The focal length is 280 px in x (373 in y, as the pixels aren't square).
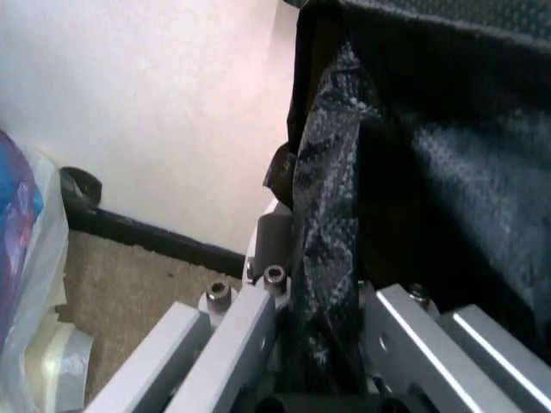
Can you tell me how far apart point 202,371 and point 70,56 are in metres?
0.43

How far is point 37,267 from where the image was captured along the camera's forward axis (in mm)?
356

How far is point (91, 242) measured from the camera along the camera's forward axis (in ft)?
1.66

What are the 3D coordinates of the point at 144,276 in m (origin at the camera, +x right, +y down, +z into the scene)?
(-0.238, 0.092, 0.512)

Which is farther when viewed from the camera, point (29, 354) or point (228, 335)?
point (29, 354)

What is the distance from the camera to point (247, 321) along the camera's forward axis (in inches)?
2.91

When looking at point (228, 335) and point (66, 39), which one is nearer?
point (228, 335)

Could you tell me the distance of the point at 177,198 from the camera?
48.3 centimetres

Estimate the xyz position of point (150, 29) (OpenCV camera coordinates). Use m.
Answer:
(-0.153, -0.167, 0.341)

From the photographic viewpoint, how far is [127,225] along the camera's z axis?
0.51 metres

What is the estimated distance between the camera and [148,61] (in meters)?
0.36

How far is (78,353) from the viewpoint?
1.225 feet

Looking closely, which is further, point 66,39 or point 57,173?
point 57,173

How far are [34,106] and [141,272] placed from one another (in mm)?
252

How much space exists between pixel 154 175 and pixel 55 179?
144mm

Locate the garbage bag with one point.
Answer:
(413, 146)

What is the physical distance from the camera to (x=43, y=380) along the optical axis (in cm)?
34.2

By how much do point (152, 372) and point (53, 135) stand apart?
490 mm
